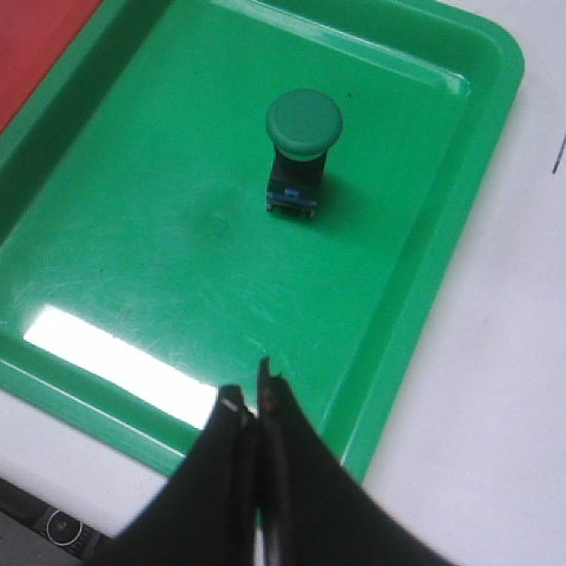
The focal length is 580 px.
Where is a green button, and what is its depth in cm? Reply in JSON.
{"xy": [303, 118], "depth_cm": 29.1}
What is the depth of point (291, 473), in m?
0.08
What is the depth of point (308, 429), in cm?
9.2
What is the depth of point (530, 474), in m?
0.30
